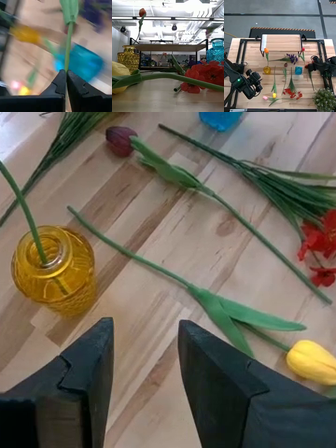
| pixel column 104, row 191 depth estimate | 367 millimetres |
| the yellow vase near column 53, row 268 depth value | 230 millimetres |
| distant one of pixel column 6, row 154, pixel column 229, row 367 | pixel column 6, row 154 |
| pixel column 323, row 225 depth (from camera) | 349 millimetres |
| pixel column 274, row 221 depth estimate | 372 millimetres |
